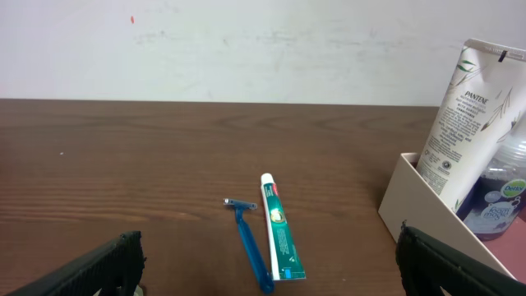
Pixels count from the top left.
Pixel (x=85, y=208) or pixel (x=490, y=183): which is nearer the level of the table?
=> Pixel (x=85, y=208).
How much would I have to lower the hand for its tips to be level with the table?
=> 16.8cm.
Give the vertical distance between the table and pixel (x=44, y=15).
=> 16.5cm.
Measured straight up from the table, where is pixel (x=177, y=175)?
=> 0.0cm.
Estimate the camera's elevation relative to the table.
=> 24.8cm.
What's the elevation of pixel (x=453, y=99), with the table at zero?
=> 16.4cm.
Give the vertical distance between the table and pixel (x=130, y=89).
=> 2.6cm.
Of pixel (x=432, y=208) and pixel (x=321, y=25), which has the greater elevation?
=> Pixel (x=321, y=25).
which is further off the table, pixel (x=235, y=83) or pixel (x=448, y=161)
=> Pixel (x=448, y=161).
